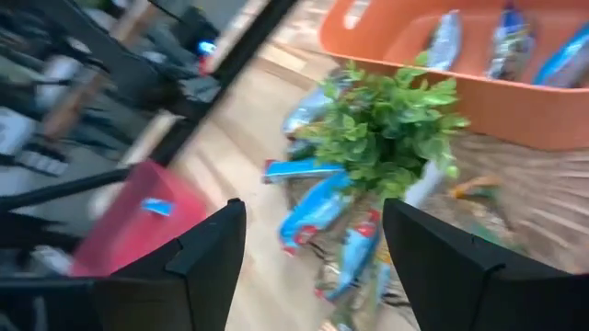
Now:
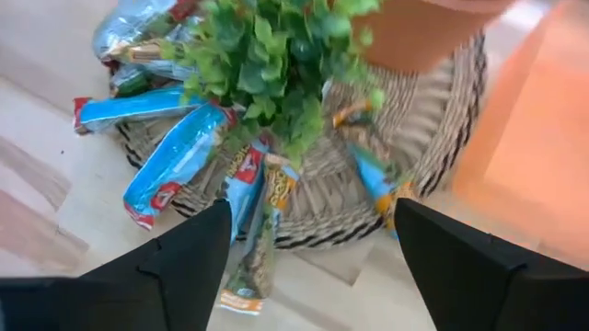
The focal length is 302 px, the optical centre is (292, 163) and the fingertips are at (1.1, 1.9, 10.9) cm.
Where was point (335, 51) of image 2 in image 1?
[423, 133]
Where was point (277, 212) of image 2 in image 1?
[386, 268]
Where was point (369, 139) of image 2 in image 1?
[486, 215]
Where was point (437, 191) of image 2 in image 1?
out of view
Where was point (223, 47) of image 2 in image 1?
[338, 130]
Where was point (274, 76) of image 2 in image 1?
[360, 151]
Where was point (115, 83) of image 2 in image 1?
[290, 151]
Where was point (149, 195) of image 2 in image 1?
[294, 232]
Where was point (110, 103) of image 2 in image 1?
[285, 164]
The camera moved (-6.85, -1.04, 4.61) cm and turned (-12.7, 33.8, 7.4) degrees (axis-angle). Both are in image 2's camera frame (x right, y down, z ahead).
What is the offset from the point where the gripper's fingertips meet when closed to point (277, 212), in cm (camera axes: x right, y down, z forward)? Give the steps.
In image 1: (386, 268)
Lens distortion: small
Without the rotation = (386, 268) rotated by (12.7, -33.8, -7.4) degrees = (210, 194)
Disparity in x = 210 − 277 = -67 px
Pixels from centre = 210 − 292 = -82 px
Depth = (focal length × move right − pixels from centre × move ahead) ÷ disparity = (302 × (-6.85) − (-82) × 4.61) ÷ (-67) = (-2068.7 − (-378.02)) ÷ (-67) = -1690.68 ÷ (-67) = 25.2 cm
Right of the camera = (x − centre x) × depth ÷ focal length = (277 − 292) × 25.2 ÷ 302 = -1.3 cm
Down from the camera = (y − centre y) × depth ÷ focal length = (212 − 163) × 25.2 ÷ 302 = 4.1 cm
Offset = (right, down, depth) − fingertips = (-1.3, 4.1, 25.2) − (1.1, 1.9, 10.9) = (-2.4, 2.2, 14.3) cm
If I closed now, would that point be between the fingertips? no
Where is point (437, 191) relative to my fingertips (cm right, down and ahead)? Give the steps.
In image 1: out of view, so can't triangulate
Depth by eye ≈ 27.4 cm
Right of the camera = (x − centre x) × depth ÷ focal length = (437 − 292) × 27.4 ÷ 302 = 13.2 cm
Down from the camera = (y − centre y) × depth ÷ focal length = (191 − 163) × 27.4 ÷ 302 = 2.5 cm
Offset = (right, down, depth) − fingertips = (13.2, 2.5, 27.4) − (1.1, 1.9, 10.9) = (12.1, 0.6, 16.5) cm
If I closed now, would that point be between the fingertips? no
